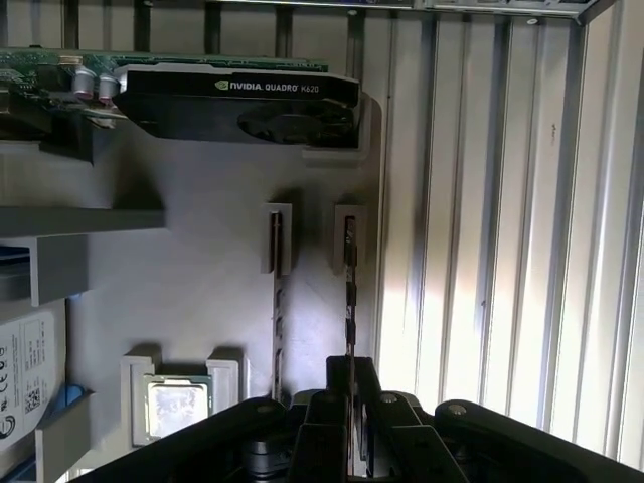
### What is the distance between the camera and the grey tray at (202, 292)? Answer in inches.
8.6

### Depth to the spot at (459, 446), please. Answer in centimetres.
10.0

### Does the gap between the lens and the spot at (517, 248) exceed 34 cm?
no

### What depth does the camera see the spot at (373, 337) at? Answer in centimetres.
22.3

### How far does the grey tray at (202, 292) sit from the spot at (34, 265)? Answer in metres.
0.078

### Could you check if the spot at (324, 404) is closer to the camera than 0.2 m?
yes

